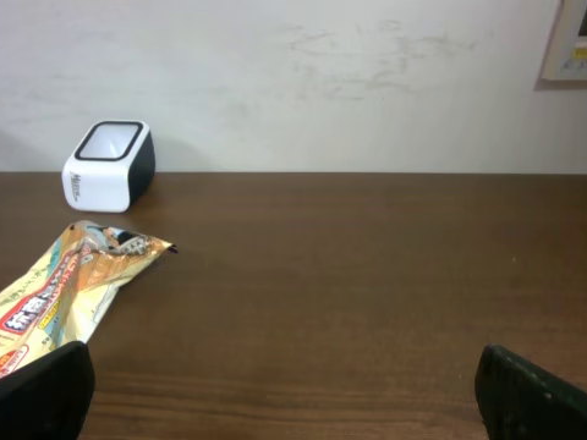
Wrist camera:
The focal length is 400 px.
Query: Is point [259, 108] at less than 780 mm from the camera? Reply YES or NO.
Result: YES.
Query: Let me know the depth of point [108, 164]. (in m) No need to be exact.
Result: Depth: 0.49 m.
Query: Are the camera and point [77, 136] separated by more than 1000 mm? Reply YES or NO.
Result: NO.
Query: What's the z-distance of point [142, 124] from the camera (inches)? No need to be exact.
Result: It's roughly 22 in from the lens.
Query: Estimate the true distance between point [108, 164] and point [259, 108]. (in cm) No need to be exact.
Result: About 23 cm apart.
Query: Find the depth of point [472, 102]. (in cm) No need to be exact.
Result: 58 cm, roughly.
